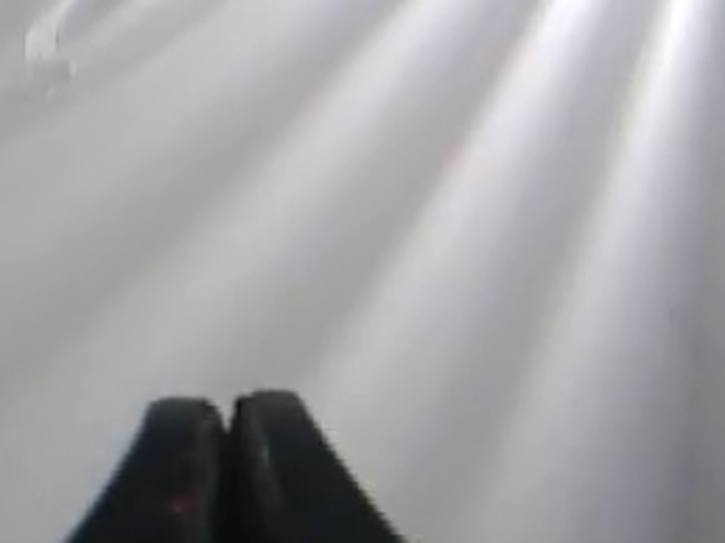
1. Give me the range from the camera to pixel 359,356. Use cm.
About 101.0 cm
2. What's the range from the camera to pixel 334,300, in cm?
About 101.3 cm
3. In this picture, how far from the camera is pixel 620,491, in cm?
About 108.0 cm
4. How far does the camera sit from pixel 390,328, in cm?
About 102.2 cm
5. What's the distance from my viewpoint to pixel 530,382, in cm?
About 106.4 cm
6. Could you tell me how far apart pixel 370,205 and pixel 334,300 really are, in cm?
About 8.0 cm
